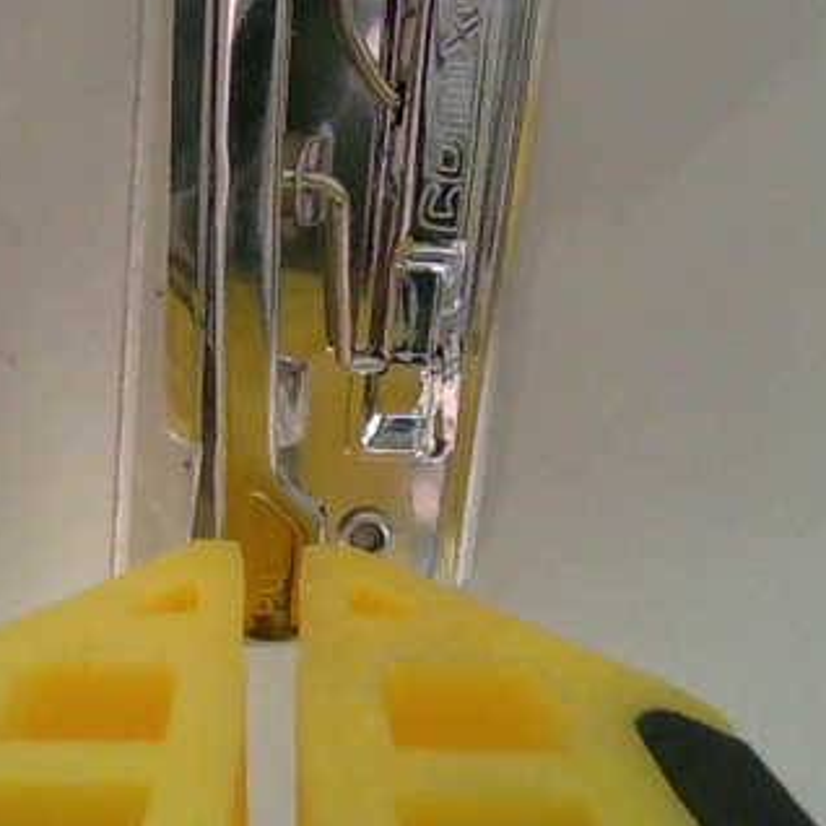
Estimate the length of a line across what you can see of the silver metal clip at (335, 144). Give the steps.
True span: about 3.2 cm
Endpoints: (173, 135), (520, 156)
Span in pixels = sqrt((520 - 173)^2 + (156 - 135)^2) = 348 px
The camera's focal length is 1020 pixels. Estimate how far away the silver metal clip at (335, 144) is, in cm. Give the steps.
Distance from the camera = focal length * true span / span in pixels = 1020 * 3.2 / 348 = 9.4 cm
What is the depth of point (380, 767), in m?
0.058
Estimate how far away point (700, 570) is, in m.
0.105
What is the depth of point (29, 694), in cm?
6.8
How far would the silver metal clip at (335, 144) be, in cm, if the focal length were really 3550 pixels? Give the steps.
Distance from the camera = focal length * true span / span in pixels = 3550 * 3.2 / 348 = 32.6 cm
